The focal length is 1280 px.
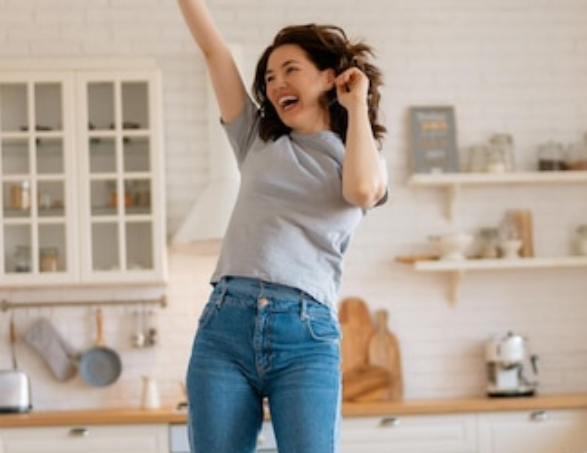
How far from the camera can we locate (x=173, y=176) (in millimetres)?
5862

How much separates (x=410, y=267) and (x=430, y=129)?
641 millimetres

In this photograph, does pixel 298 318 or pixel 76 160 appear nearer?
pixel 298 318

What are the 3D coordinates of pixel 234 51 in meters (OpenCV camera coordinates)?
(-0.26, -0.77, 5.73)

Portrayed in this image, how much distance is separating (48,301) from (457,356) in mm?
1878

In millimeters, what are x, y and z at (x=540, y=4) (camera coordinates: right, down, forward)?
(1164, -1043, 6058)

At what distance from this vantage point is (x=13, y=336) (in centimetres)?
575

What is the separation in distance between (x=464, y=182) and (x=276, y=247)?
126 inches

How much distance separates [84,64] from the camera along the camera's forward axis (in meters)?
5.62

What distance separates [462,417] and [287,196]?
2.80 metres

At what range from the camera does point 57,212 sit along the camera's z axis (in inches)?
220

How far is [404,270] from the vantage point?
5.91 meters

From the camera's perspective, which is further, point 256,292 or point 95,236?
point 95,236

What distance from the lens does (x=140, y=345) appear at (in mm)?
5772

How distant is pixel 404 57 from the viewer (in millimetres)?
5998

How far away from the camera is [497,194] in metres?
5.95

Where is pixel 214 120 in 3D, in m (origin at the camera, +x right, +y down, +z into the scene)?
(-0.35, -0.48, 5.84)

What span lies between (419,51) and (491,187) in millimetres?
717

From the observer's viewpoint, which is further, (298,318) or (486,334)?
(486,334)

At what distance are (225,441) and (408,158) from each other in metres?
3.48

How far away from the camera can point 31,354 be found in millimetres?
5765
